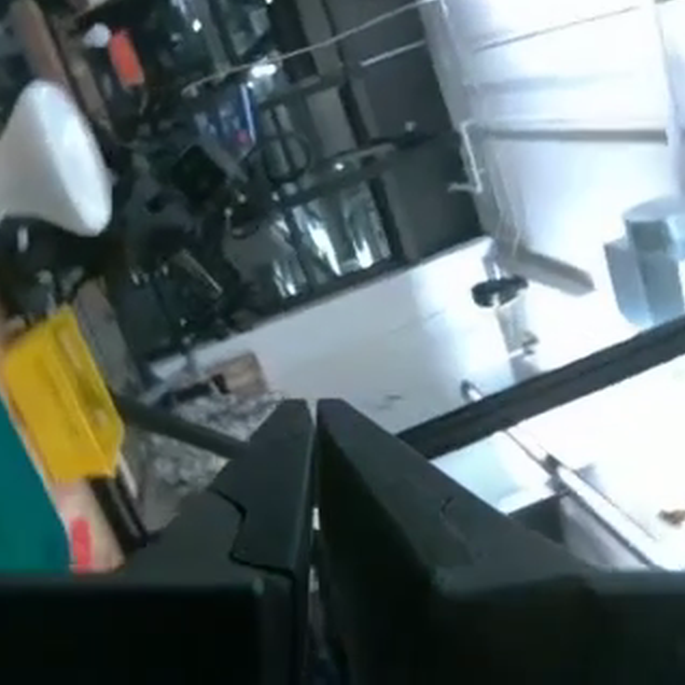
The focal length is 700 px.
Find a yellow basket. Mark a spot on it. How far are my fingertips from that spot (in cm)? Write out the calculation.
Where the fingertips would meet: pixel (319, 425), depth ≈ 11.0 cm
Yellow basket: pixel (57, 386), depth ≈ 62.9 cm
Ahead = object depth − fingertip depth = 62.9 − 11.0 = 51.9 cm
Right of the fingertips ≈ -18.8 cm
Down from the fingertips ≈ 5.6 cm
Straight-line distance = √(ahead² + right² + down²) = √(51.9² + (-18.8)² + 5.6²) = 55.5 cm
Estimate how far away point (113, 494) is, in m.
0.795
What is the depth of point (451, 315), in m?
4.694
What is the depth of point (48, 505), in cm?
44.7
